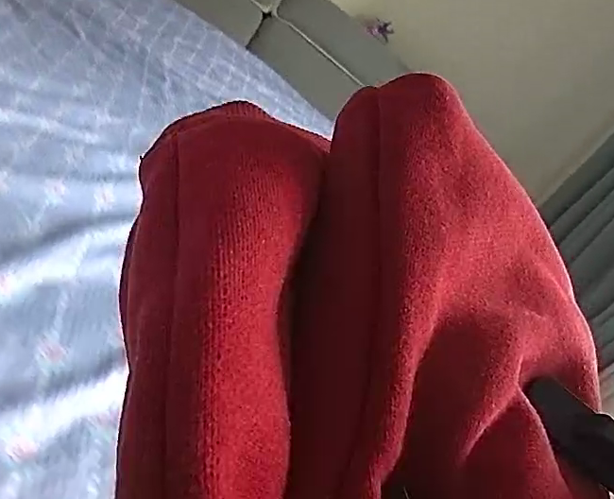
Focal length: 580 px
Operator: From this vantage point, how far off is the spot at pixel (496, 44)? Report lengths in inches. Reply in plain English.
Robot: The spot at pixel (496, 44) lies at roughly 89.6 inches from the camera.
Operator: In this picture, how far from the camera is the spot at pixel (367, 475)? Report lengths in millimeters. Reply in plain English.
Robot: The z-distance from the camera to the spot at pixel (367, 475) is 89 millimeters.
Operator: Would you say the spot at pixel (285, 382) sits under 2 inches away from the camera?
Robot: No
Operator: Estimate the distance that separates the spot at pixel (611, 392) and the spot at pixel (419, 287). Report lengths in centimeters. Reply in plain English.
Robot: The distance from the spot at pixel (611, 392) to the spot at pixel (419, 287) is 213.4 centimeters.
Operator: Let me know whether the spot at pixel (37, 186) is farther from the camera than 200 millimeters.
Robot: Yes
